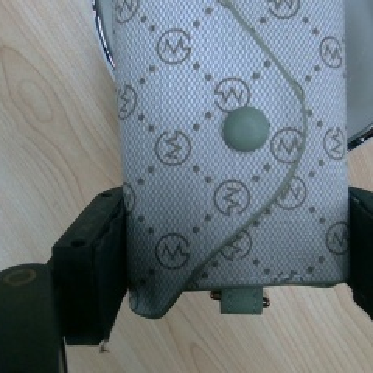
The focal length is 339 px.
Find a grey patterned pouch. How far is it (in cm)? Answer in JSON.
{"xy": [232, 148], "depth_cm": 7.9}
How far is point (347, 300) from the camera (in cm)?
25.2
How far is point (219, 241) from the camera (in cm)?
8.0
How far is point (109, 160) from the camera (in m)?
0.200
